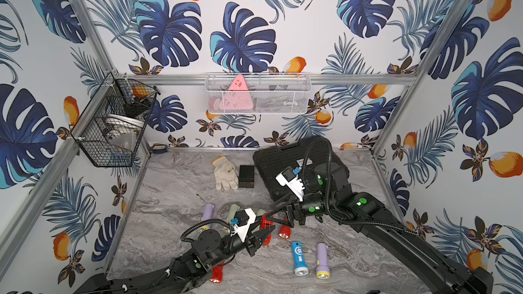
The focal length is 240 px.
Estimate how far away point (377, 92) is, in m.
1.025
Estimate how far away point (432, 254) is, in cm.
44.4
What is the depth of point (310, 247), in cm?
91.7
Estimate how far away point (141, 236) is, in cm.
94.3
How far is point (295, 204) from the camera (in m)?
0.602
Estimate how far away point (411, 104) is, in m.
1.016
